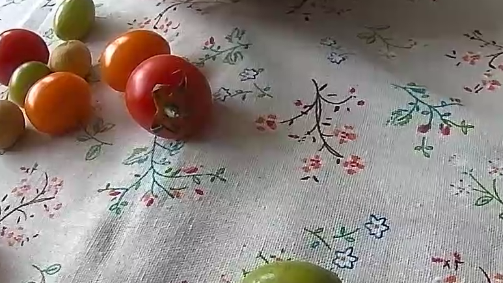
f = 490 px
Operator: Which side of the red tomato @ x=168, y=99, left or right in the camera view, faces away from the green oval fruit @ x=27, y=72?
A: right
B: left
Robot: A
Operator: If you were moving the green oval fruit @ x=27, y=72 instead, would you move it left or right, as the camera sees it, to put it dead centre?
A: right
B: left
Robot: A
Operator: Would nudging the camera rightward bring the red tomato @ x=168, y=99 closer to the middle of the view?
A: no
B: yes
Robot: A
